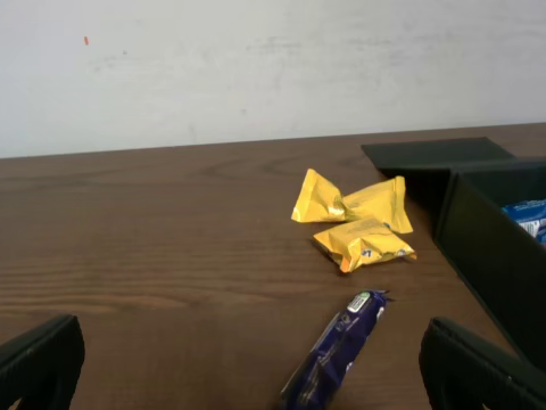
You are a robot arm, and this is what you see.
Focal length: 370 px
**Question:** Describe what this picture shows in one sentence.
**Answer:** Yellow and dark purple-blue wrapped snacks lie on a brown wood-grain table beside an open dark box with a blue packet in it, with black gripper fingers at the bottom corners.

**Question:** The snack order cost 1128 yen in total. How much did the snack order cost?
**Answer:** 1128 yen

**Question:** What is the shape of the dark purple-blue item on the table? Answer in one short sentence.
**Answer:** It is long and narrow, like a bar.

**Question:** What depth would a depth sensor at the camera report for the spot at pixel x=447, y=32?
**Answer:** 22.3 in.

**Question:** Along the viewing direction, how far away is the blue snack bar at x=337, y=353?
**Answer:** 9.9 in.

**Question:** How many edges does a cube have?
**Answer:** 12 edges

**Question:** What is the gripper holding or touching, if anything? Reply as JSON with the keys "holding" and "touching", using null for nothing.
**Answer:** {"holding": null, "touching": null}

